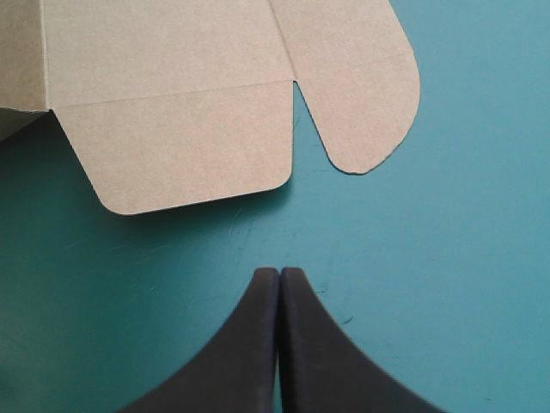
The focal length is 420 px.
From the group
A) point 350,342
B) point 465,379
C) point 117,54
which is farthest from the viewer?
point 117,54

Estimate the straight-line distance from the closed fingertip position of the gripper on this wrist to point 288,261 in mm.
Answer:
164

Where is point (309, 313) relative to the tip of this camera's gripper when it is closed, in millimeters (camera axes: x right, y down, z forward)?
(6, -5, -31)

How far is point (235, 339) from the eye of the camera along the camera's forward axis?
8.1cm

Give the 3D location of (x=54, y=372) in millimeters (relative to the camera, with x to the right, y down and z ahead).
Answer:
(-134, 114, 262)

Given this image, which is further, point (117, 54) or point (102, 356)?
point (117, 54)

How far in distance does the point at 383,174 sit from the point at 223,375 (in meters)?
0.257

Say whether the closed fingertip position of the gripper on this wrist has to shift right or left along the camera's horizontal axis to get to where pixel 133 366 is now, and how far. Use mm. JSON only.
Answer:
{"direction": "left", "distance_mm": 87}

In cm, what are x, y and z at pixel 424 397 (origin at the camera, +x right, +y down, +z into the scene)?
(8.8, 12.3, 25.0)

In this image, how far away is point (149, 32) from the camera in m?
0.344

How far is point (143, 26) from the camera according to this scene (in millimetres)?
345

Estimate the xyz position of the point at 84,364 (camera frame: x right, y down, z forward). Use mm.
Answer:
(-116, 109, 264)

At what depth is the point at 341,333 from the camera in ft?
0.281

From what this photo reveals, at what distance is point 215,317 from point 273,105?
0.537 ft

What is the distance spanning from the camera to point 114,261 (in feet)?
0.949

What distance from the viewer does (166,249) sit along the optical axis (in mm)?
291

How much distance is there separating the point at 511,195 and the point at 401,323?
120mm

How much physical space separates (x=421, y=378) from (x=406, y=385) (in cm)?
1.0

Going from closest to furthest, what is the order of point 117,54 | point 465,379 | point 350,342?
point 350,342, point 465,379, point 117,54

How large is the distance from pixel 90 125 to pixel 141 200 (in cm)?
7.2

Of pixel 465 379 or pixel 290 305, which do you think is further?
pixel 465 379

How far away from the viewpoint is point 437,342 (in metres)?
0.261

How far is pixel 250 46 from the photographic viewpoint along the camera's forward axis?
14.04 inches

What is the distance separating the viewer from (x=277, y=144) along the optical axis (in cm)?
31.5

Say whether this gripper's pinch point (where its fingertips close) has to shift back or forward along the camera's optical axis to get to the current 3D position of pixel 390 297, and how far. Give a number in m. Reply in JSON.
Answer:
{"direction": "forward", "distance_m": 0.151}

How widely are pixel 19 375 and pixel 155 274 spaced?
98mm

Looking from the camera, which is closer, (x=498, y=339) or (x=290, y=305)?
(x=290, y=305)
